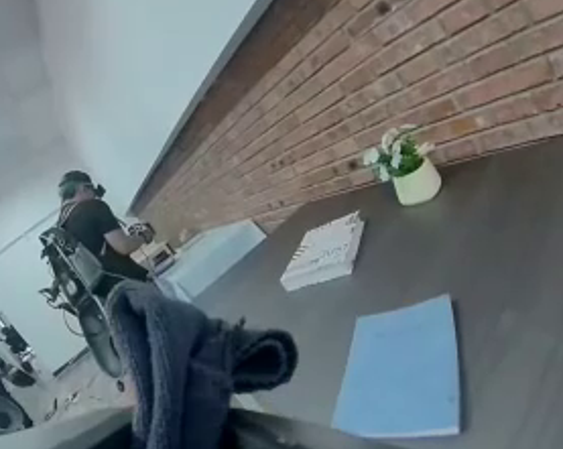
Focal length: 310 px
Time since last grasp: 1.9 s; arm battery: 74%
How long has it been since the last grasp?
1.9 s
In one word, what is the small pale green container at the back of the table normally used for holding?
Plants
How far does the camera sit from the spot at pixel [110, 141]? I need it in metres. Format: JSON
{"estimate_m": 2.44}
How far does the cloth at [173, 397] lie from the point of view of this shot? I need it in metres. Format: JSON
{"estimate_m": 0.07}
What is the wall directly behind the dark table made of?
Reddish-brown bricks
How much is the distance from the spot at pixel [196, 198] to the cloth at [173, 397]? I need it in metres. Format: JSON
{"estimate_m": 2.28}
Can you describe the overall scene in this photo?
A tilted view shows a dark table against a brick wall, with a flat blue item, a thick white book-like object and a potted plant with white flowers on it. A dark bluish piece of fabric is close to the camera at the bottom. In the background on the left, a person in a black shirt and headgear stands with equipment on their back.
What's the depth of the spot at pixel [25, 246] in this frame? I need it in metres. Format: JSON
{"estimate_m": 3.33}
